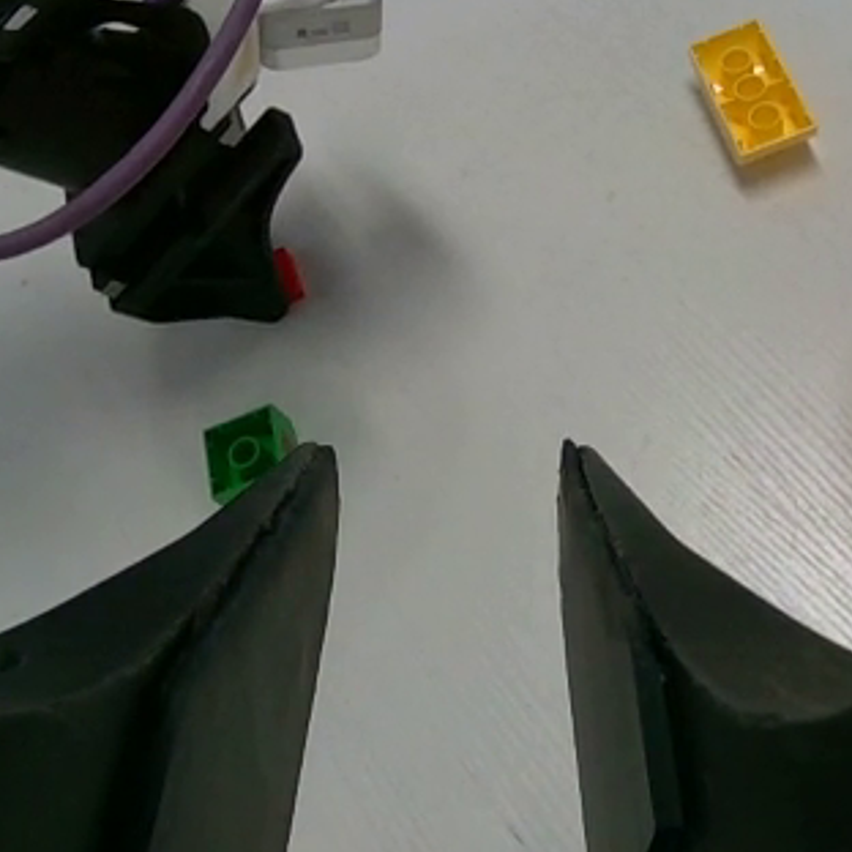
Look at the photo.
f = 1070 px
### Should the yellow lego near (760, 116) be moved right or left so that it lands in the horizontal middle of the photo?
left

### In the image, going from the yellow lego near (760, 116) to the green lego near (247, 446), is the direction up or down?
down

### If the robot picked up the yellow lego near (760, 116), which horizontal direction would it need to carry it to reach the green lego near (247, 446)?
left

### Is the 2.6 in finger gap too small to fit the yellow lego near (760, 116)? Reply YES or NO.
NO

